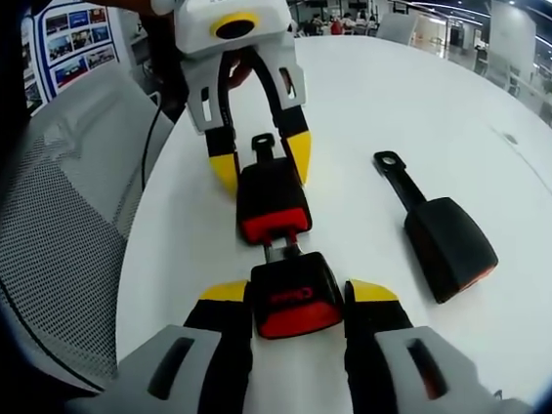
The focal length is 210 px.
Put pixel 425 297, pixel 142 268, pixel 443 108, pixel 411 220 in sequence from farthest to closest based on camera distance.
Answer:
pixel 443 108
pixel 142 268
pixel 411 220
pixel 425 297

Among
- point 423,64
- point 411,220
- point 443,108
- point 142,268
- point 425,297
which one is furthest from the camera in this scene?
point 423,64

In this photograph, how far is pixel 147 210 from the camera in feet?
0.681

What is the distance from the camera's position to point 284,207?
13.8 cm

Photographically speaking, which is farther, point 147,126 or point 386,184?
point 147,126

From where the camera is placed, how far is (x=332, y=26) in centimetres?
311.6

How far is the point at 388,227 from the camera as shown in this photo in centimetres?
14.6

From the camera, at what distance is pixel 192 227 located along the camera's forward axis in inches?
7.10

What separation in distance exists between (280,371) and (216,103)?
0.191 meters

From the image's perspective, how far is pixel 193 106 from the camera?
0.459 feet

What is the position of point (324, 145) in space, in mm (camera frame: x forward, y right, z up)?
(226, 56, 70)

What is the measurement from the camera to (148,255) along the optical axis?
16.7 centimetres

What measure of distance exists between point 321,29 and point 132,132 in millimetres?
5048

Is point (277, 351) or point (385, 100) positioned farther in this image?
point (385, 100)

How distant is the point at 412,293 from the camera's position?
10.9 cm

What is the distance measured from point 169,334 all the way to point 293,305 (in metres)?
0.065

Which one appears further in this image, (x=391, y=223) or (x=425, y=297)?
(x=391, y=223)

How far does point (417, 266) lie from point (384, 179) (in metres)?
0.092

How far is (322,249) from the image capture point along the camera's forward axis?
146mm

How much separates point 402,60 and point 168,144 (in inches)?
31.58

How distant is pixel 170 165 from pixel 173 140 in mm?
80

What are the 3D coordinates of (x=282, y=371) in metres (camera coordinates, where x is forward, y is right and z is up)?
(0.096, 0.002, -0.100)

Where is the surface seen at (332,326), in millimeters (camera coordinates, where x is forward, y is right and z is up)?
(110, 34, -75)
